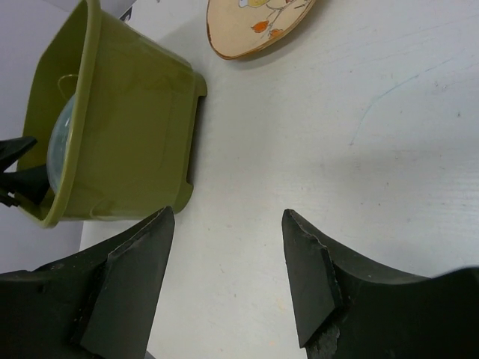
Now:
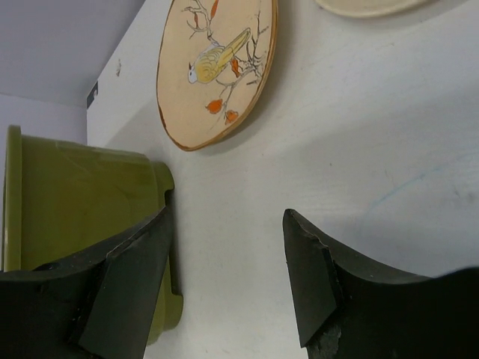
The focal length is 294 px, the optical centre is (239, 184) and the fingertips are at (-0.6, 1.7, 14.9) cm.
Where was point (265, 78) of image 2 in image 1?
[313, 1]
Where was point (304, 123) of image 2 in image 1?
[336, 42]
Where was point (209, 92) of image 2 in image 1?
[257, 14]
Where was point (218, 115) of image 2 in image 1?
[262, 33]
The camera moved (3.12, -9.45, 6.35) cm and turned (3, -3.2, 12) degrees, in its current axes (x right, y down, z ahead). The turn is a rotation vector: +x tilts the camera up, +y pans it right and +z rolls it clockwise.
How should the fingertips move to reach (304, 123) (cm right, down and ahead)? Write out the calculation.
Same point in image 1: (336, 42)
Lens distortion: small
With the camera's turn undone = (336, 42) rotated by (-3, 3.2, -12) degrees = (322, 40)
Shift in y = 40 − 123 = -83 px
Pixels from centre = 40 − 184 = -144 px
Depth = (focal length × move down − pixels from centre × move ahead) ÷ shift = (294 × (-9.45) − (-144) × 6.35) ÷ (-83) = (-2778.3 − (-914.4)) ÷ (-83) = -1863.9 ÷ (-83) = 22.5 cm
Right of the camera = (x − centre x) × depth ÷ focal length = (304 − 239) × 22.5 ÷ 294 = 5.0 cm
Down from the camera = (y − centre y) × depth ÷ focal length = (123 − 184) × 22.5 ÷ 294 = -4.7 cm
From the fingertips = (right, down, depth) − fingertips = (5.0, -4.7, 22.5) − (-0.6, 1.7, 14.9) = (5.6, -6.4, 7.6) cm
Between the fingers? no
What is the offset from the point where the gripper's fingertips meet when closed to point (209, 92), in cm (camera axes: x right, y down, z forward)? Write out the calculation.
Same point in image 1: (257, 14)
Lens distortion: small
With the camera's turn undone = (257, 14) rotated by (-3, 3.2, -12) degrees = (239, 32)
Shift in y = 32 − 92 = -60 px
Pixels from centre = 32 − 184 = -152 px
Depth = (focal length × move down − pixels from centre × move ahead) ÷ shift = (294 × (-9.45) − (-152) × 6.35) ÷ (-60) = (-2778.3 − (-965.2)) ÷ (-60) = -1813.1 ÷ (-60) = 30.2 cm
Right of the camera = (x − centre x) × depth ÷ focal length = (209 − 239) × 30.2 ÷ 294 = -3.1 cm
Down from the camera = (y − centre y) × depth ÷ focal length = (92 − 184) × 30.2 ÷ 294 = -9.5 cm
From the fingertips = (right, down, depth) − fingertips = (-3.1, -9.5, 30.2) − (-0.6, 1.7, 14.9) = (-2.5, -11.2, 15.3) cm
Between the fingers? no
